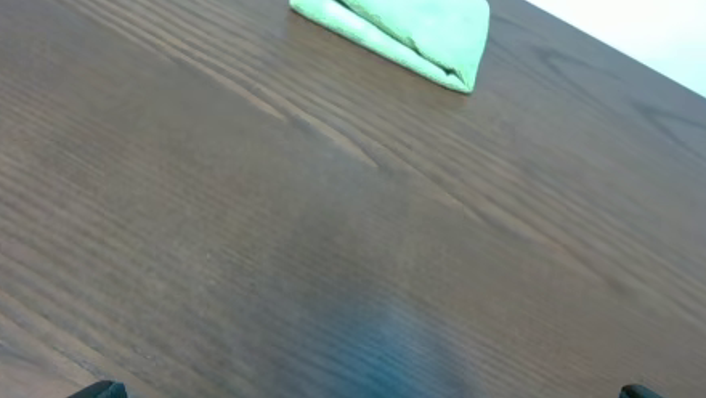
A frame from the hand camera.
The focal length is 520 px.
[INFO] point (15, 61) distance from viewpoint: 28.4 centimetres.
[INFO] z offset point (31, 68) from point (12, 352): 9.1 centimetres.
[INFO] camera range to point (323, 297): 25.0 centimetres.
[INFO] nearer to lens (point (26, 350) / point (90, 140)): Point (26, 350).
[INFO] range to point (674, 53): 57.2 centimetres.
